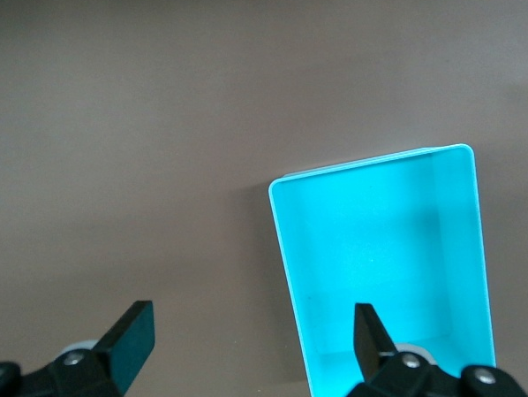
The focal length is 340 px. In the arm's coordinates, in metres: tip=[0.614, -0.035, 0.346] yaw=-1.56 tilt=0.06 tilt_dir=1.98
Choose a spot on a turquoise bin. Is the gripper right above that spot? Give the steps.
Turquoise bin: at (381, 231)
Spot straight below the gripper: (282, 198)
Error right in the image ≈ 0.147 m
Error up in the image ≈ -0.058 m
Image right, in the arm's axes = (cos(yaw), sin(yaw)) = (cos(-1.56), sin(-1.56)) = (0.011, -1.000)
Image up, in the arm's axes = (-sin(yaw), cos(yaw)) = (1.000, 0.011)
Move = error right · image right + error up · image up = 0.147 · (0.011, -1.000) + (-0.058) · (1.000, 0.011) = (-0.056, -0.148) m
Target = tip + move = (0.614, -0.035) + (-0.056, -0.148) = (0.558, -0.183) m
Length of the move = √((-0.056)² + (-0.148)²) = 0.158 m
Lined up (within 0.02 m)? 0.158 ≥ 0.02, so no
